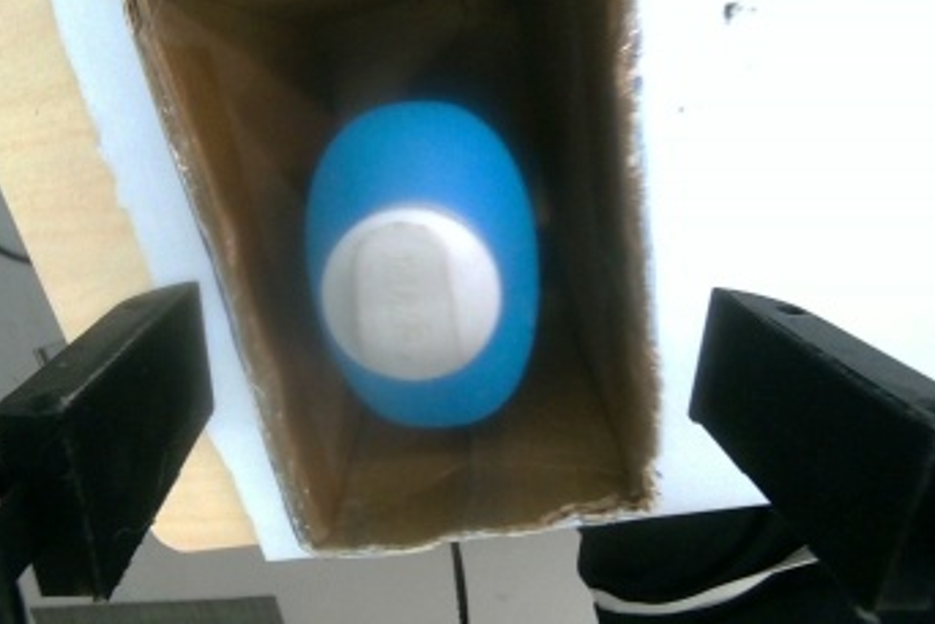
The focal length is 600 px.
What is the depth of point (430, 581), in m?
1.178
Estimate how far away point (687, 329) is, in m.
0.300
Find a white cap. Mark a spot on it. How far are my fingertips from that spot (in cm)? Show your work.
Where the fingertips would meet: pixel (441, 335), depth ≈ 11.4 cm
White cap: pixel (414, 275), depth ≈ 9.9 cm
Ahead = object depth − fingertip depth = 9.9 − 11.4 = -1.5 cm
Right of the fingertips ≈ -0.6 cm
Down from the fingertips ≈ -1.1 cm
Distance = √(ahead² + right² + down²) = √((-1.5)² + (-0.6)² + (-1.1)²) = 2.0 cm
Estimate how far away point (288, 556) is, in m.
0.381
